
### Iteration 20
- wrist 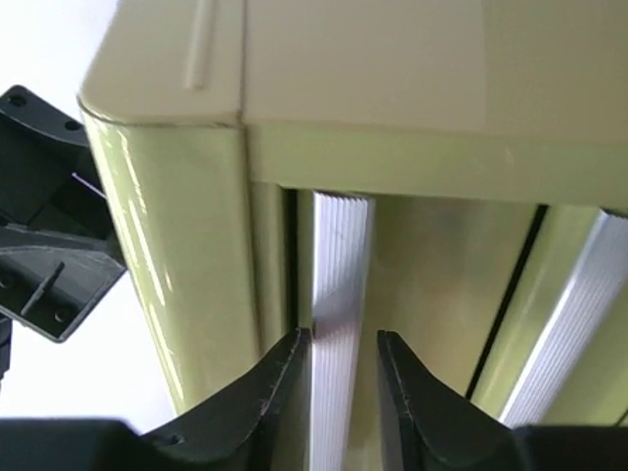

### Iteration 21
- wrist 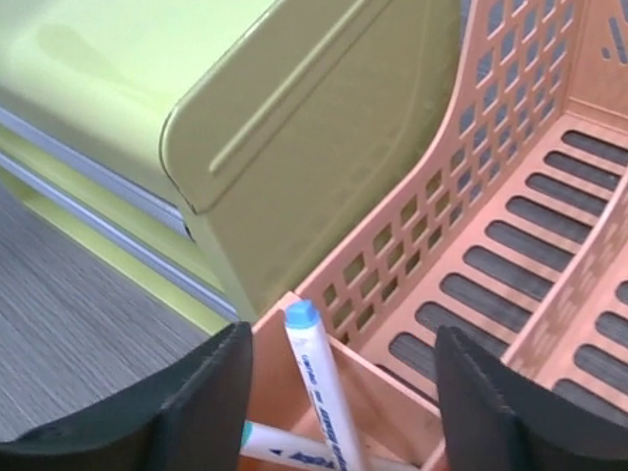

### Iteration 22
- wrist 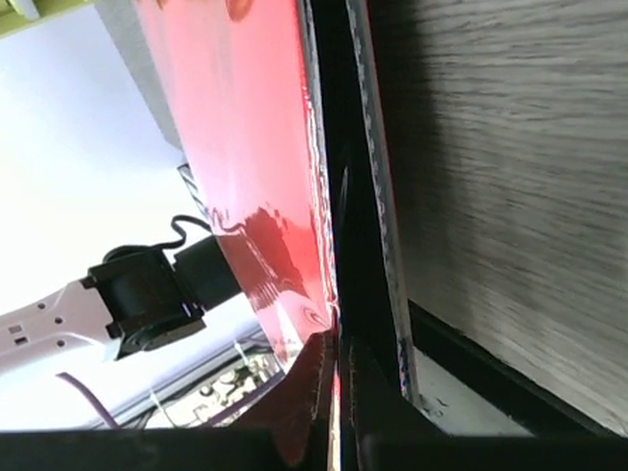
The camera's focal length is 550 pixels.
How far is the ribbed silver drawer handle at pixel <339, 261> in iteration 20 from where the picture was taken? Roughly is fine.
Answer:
5 in
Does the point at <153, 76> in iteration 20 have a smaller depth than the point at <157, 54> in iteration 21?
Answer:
yes
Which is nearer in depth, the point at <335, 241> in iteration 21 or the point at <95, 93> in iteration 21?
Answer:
the point at <95, 93> in iteration 21
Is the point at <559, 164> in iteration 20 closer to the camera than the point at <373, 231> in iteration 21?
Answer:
yes
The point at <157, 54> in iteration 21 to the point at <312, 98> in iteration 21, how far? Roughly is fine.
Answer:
2 in
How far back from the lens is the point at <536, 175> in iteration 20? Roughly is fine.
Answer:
4 in
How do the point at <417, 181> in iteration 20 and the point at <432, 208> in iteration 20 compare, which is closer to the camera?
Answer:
the point at <417, 181> in iteration 20
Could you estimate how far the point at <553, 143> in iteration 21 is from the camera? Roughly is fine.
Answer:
14 in
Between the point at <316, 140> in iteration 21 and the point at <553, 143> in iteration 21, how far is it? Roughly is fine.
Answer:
9 in
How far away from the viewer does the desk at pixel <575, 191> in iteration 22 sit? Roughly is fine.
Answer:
4 in
